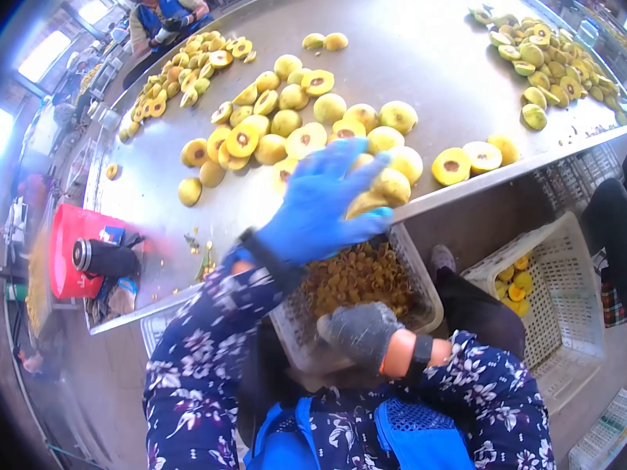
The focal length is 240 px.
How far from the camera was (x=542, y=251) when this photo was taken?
53.9 cm

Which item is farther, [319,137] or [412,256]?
[412,256]

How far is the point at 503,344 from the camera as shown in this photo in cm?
22.2

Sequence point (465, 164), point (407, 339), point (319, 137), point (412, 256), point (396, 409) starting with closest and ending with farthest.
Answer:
point (396, 409)
point (407, 339)
point (465, 164)
point (319, 137)
point (412, 256)

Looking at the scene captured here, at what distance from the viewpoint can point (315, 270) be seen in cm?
75.6

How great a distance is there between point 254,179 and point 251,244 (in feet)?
0.85

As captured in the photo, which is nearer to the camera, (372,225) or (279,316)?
(372,225)

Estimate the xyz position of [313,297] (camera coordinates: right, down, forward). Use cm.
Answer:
(0.0, 19.4, 73.0)

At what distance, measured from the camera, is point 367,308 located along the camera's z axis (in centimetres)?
31.1

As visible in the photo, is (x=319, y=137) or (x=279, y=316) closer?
(x=319, y=137)

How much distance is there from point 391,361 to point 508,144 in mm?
408

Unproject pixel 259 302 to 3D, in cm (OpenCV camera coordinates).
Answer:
(-5.2, 6.4, 21.9)

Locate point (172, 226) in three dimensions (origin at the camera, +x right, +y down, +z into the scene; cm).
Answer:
(-33.6, -2.1, 50.0)

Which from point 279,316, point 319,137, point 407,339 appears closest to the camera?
point 407,339

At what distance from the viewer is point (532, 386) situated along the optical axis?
0.489ft

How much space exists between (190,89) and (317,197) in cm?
63.9

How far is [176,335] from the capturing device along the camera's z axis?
8.00 inches

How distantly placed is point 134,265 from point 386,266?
737 mm

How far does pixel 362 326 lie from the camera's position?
0.29 m

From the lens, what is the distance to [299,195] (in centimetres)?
24.3

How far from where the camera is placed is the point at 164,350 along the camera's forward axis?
0.640ft

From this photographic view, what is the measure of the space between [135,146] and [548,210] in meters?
1.52

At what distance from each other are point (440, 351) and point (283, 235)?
0.22m
